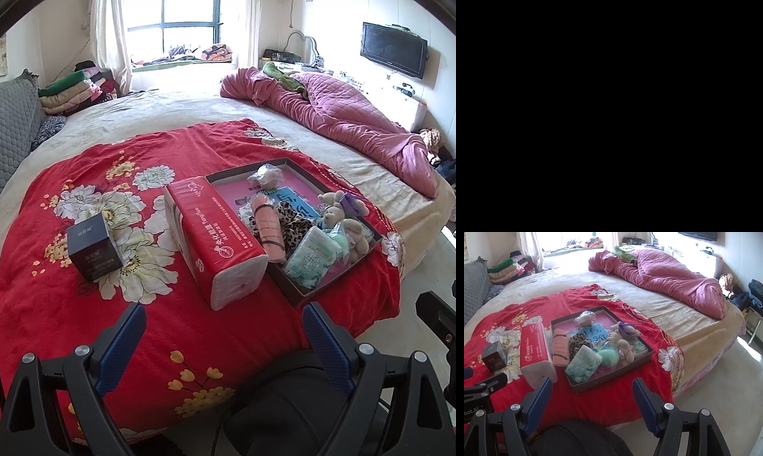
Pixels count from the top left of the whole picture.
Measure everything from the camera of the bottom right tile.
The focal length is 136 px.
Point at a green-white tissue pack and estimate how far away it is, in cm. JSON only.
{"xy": [584, 364], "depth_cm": 28.9}
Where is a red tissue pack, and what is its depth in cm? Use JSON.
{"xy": [535, 349], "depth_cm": 30.3}
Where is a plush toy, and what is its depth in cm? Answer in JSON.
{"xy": [625, 345], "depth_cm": 31.7}
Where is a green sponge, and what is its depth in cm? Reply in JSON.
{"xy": [607, 357], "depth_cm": 31.7}
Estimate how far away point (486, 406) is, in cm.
8.2
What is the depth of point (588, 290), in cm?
76.9
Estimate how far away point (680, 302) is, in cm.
59.4
